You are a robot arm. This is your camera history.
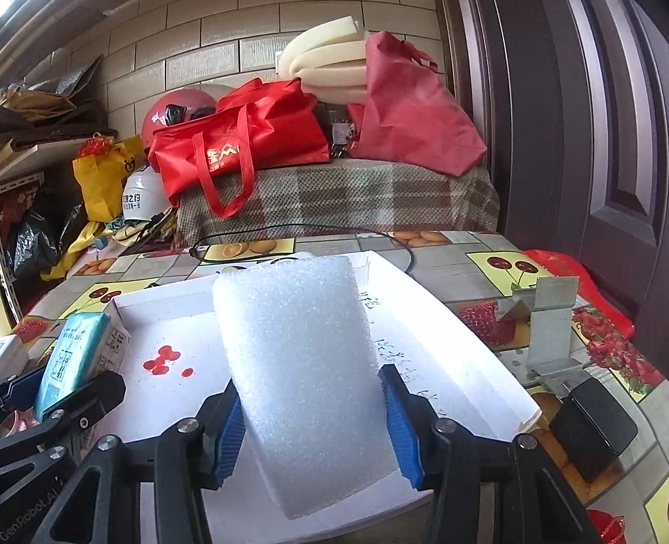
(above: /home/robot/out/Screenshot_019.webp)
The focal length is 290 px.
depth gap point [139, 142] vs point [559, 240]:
14.7 centimeters
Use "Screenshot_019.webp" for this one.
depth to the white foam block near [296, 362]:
8.9 centimeters
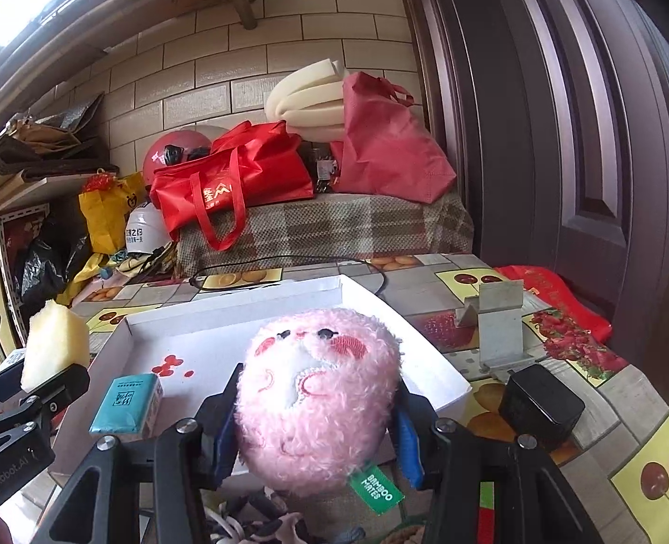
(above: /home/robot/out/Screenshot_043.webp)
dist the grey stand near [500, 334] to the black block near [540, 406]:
11.4 centimeters
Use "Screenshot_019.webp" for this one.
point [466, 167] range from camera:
50.9 centimeters
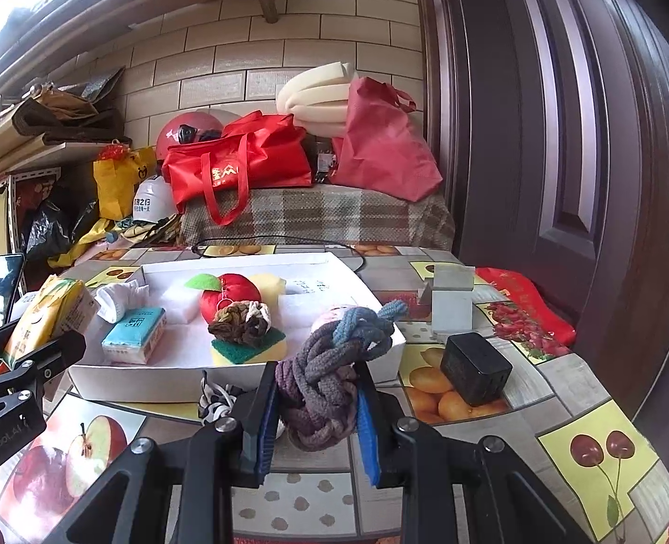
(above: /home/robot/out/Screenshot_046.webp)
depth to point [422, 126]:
92.5 centimeters
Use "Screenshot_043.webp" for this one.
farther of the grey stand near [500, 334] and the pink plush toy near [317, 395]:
the grey stand
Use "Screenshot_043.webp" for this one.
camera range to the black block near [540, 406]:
14.7 centimeters
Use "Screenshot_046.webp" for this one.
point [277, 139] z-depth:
67.9 centimeters
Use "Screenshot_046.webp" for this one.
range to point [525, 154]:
64.3 centimeters
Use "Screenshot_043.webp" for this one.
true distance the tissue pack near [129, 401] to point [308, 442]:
18.9 centimeters
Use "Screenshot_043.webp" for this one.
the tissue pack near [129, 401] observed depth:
16.9 centimeters
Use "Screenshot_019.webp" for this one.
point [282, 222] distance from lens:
61.5 centimeters
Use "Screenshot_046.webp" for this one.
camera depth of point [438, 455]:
6.0 centimeters
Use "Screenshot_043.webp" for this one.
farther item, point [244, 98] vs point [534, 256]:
point [244, 98]
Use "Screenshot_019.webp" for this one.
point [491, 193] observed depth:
55.6 centimeters
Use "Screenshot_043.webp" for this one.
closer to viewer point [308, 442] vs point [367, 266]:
point [308, 442]
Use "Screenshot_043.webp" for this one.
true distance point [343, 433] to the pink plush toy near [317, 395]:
1.4 centimeters
